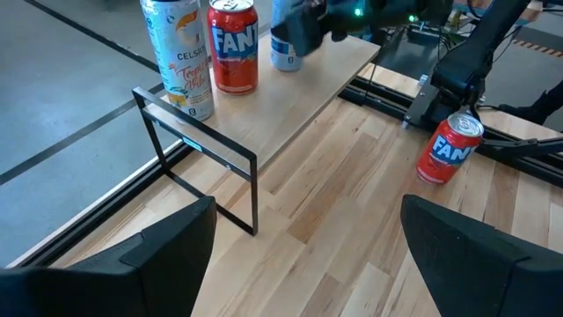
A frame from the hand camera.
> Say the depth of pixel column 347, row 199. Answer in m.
0.494 m.
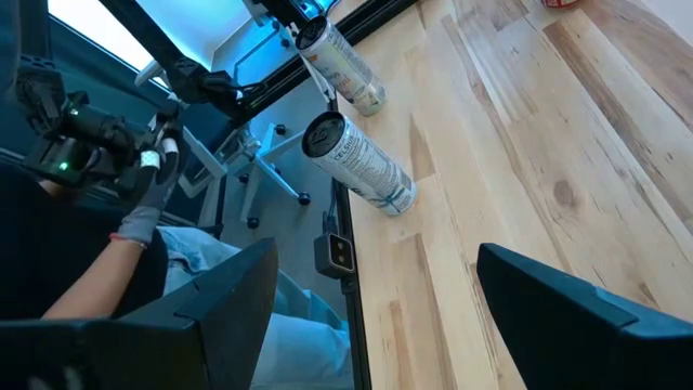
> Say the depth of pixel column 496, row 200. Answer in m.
0.387 m.
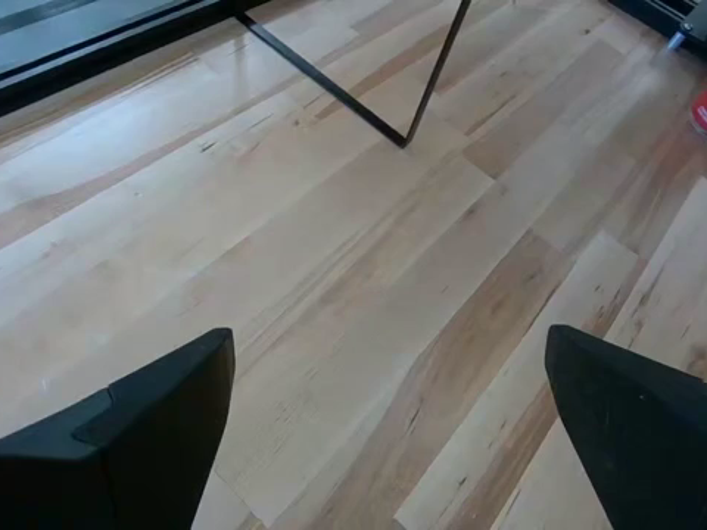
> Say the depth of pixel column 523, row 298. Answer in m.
0.338 m.
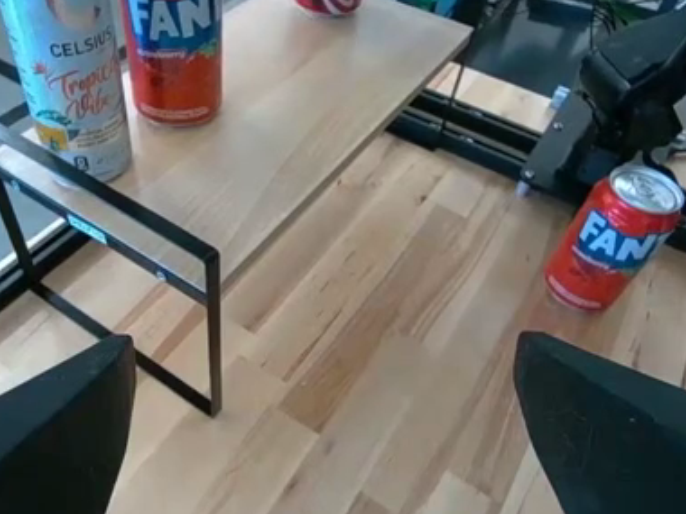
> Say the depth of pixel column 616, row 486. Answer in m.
0.084 m.
